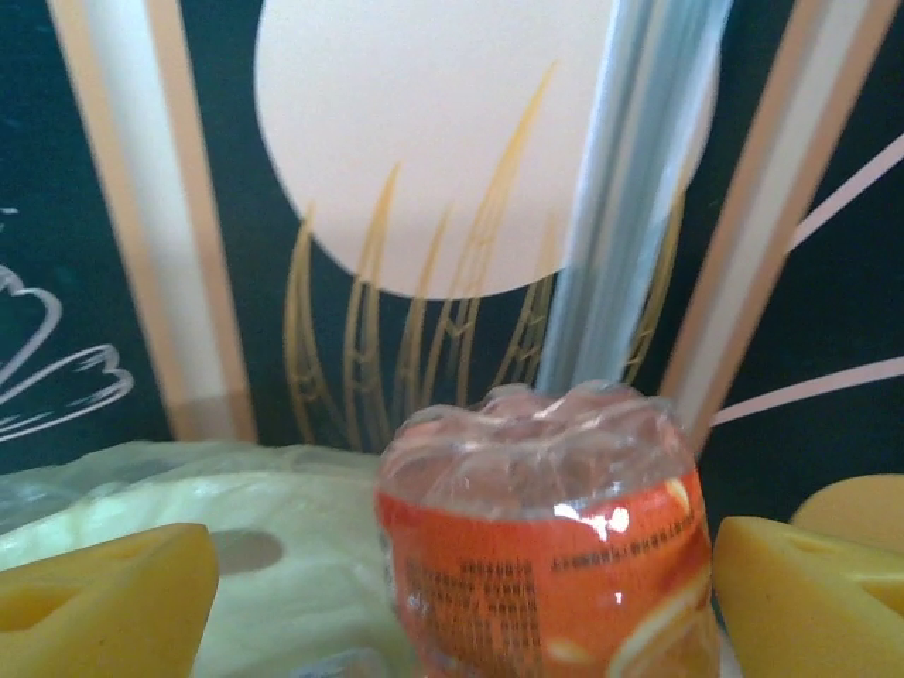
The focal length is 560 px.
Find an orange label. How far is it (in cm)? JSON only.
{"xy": [544, 551], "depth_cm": 8.3}
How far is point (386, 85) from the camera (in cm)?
26.4
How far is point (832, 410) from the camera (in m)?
0.270
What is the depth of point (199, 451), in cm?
21.0
